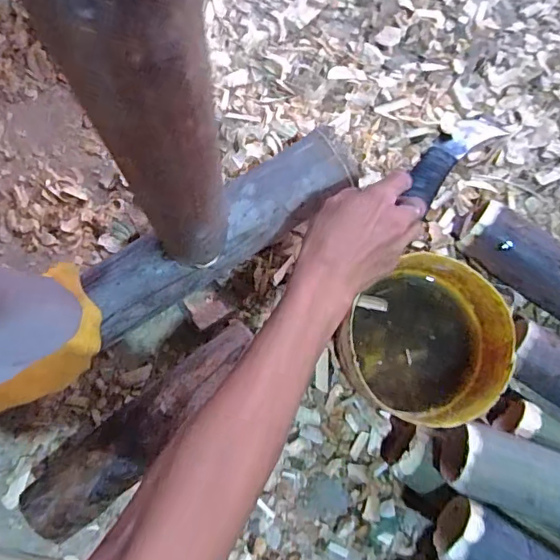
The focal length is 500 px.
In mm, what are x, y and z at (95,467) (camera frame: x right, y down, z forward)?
(-166, 169, 449)

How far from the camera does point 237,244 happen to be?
467 millimetres

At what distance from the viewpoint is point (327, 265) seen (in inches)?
14.38

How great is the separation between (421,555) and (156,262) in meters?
0.390

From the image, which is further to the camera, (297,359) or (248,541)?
(248,541)

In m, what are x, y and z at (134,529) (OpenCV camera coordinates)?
(-0.072, 0.123, 0.246)

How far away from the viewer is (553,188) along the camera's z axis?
0.558 m

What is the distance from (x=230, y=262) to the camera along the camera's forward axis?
1.583 feet

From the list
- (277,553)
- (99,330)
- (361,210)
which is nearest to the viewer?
(361,210)

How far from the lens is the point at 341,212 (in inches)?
15.03

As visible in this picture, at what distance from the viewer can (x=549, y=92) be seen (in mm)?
582

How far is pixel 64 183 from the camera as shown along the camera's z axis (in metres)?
0.571

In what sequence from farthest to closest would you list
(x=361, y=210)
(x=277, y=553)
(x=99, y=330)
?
1. (x=277, y=553)
2. (x=99, y=330)
3. (x=361, y=210)

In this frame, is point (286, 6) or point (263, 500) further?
point (286, 6)

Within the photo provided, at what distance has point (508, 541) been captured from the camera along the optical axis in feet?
1.313

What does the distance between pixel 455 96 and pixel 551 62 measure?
12.1cm

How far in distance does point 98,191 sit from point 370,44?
0.363 meters

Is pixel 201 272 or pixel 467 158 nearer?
pixel 201 272

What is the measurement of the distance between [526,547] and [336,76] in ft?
1.657

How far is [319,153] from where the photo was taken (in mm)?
470

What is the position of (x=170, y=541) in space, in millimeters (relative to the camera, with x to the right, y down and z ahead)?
(-54, 128, 245)

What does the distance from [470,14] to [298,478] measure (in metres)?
0.575

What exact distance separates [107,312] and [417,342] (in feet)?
1.038
